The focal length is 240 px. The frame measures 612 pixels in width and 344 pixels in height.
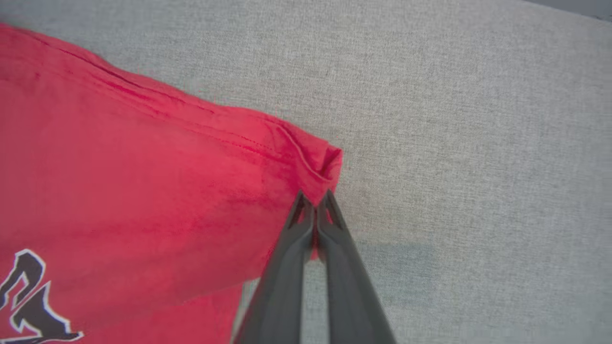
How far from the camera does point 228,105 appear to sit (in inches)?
6.02

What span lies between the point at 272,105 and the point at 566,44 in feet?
0.743

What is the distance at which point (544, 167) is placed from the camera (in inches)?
6.18

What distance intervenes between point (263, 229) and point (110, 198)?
3.80 inches

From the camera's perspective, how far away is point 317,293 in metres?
0.150

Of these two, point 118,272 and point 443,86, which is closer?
point 118,272

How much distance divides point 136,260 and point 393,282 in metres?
0.160

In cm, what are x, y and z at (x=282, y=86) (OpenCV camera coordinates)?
(-1.6, -5.6, 15.6)

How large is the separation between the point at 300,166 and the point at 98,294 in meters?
0.143

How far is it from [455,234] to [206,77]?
0.640ft

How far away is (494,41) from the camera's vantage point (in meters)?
0.164

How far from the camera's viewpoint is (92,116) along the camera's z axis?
5.75 inches

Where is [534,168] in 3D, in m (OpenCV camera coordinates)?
(0.157, -0.001, 0.157)

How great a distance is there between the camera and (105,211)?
0.141 m

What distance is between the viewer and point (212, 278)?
14.2 centimetres

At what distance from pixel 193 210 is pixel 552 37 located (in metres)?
0.284

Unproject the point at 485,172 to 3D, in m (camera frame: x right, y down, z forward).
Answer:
(0.120, 0.001, 0.155)

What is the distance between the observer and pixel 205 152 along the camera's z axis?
0.145m

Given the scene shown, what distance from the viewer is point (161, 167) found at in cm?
14.4
